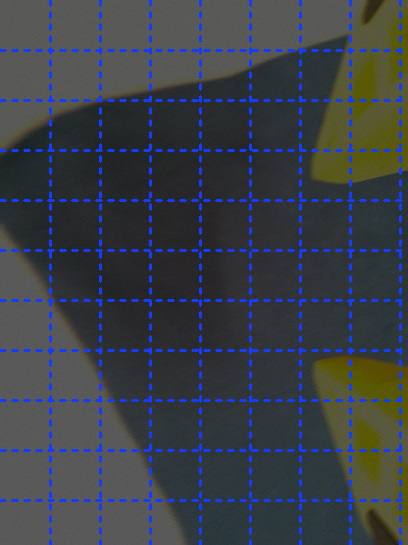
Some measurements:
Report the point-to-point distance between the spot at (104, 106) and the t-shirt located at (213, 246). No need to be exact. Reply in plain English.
Around 58mm, point to point.
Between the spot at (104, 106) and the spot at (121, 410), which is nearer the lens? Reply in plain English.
The spot at (104, 106) is closer to the camera.
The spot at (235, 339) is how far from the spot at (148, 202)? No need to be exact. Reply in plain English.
Estimated: 60mm.
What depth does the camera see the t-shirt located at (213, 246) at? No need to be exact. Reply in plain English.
I'd say 121mm.
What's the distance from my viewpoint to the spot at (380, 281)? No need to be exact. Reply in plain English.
It's about 135mm away.
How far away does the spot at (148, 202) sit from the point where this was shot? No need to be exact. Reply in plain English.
Roughly 114mm from the viewpoint.
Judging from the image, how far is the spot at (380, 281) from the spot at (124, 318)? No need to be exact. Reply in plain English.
102mm or so.
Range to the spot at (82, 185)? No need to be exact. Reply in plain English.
Roughly 109mm.
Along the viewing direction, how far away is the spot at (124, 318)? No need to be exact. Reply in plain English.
Approximately 120mm.
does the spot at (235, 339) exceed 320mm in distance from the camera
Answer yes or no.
no
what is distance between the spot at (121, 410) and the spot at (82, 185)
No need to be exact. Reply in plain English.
Straight line: 83mm.
